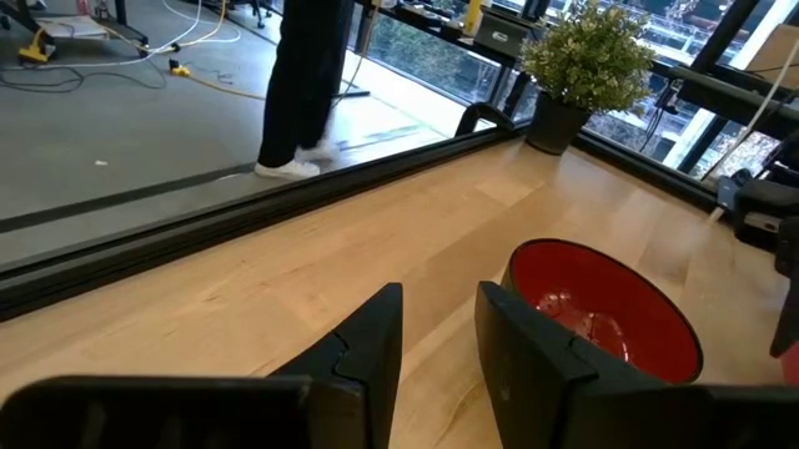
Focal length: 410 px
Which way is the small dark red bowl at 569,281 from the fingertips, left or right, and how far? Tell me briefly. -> 10.7 cm right, roughly.
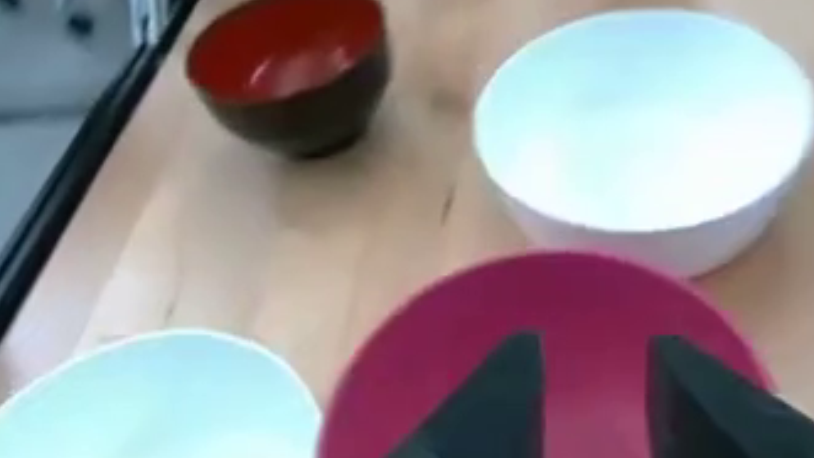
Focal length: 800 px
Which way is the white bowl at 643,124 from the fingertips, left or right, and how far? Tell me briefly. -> 5.6 cm right, roughly.
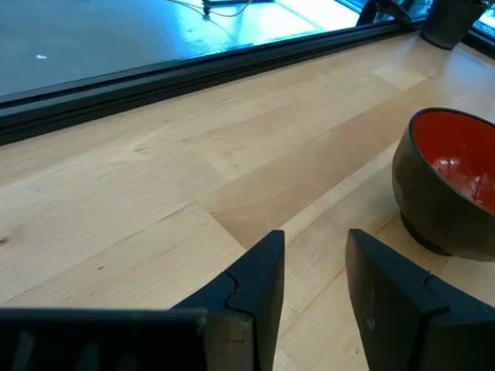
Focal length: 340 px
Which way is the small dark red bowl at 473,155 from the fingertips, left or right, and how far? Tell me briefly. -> 13.5 cm right, roughly.
